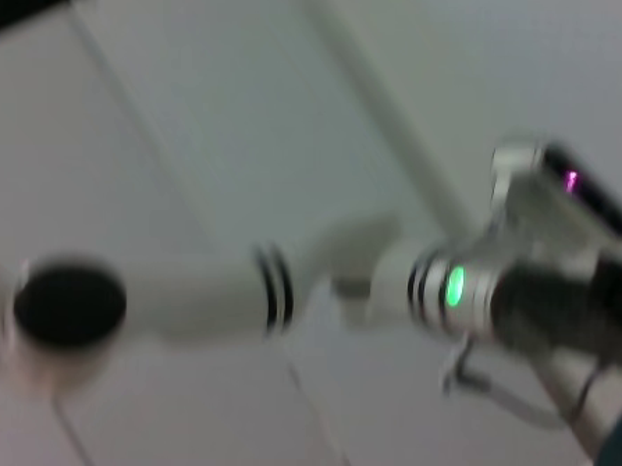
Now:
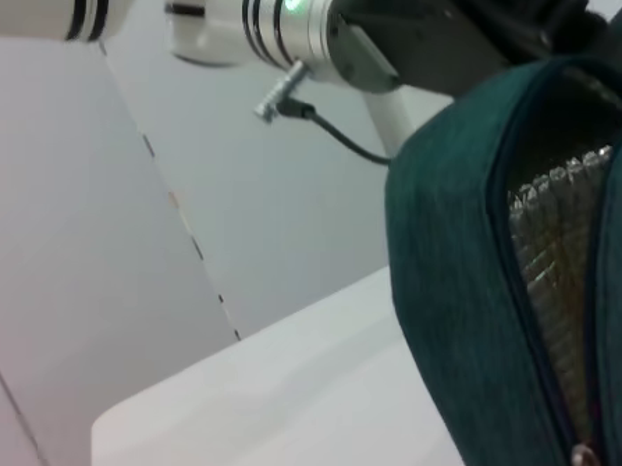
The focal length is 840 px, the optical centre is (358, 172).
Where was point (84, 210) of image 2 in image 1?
[243, 437]
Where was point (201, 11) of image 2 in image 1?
[367, 290]
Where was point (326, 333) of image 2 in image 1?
out of view
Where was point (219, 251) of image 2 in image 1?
[374, 464]
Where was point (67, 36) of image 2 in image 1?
[263, 330]
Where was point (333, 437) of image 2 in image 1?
out of view
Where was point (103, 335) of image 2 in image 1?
out of view
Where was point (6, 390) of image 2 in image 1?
out of view
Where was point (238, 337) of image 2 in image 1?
out of view
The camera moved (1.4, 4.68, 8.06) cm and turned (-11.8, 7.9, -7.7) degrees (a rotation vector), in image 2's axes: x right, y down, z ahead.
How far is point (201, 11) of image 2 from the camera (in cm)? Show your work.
Same point in image 1: (367, 290)
Lens distortion: small
Corrected for the turn = (367, 290) rotated by (11.8, -7.9, 7.7) degrees = (247, 109)
Parallax in y = 109 − 11 = 98 px
Pixels from centre = 109 − 172 = -63 px
Depth = (focal length × move down − pixels from centre × move ahead) ÷ parallax = (840 × 4.68 − (-63) × 8.06) ÷ 98 = (3931.2 − (-507.78)) ÷ 98 = 4438.98 ÷ 98 = 45.3 cm
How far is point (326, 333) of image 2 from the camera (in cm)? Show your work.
Same point in image 1: out of view, so can't triangulate
Depth ≈ 66.5 cm
